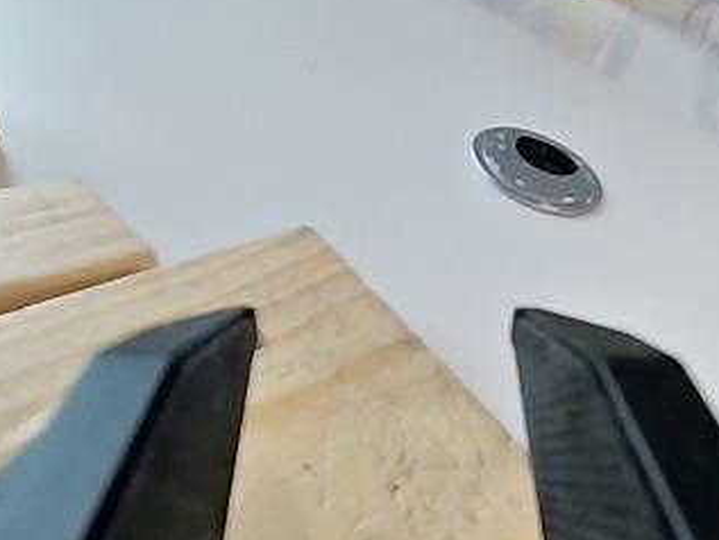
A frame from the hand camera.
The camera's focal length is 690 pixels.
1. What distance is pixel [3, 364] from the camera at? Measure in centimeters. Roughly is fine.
Approx. 13 cm
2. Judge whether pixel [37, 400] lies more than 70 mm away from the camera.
Yes
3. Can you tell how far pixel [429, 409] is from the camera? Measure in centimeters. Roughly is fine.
Approx. 15 cm
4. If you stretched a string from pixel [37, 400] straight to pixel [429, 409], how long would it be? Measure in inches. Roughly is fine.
Approx. 3 in
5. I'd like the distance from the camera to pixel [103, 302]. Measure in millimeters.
Approx. 143 mm
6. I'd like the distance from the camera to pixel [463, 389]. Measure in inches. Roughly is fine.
Approx. 6 in
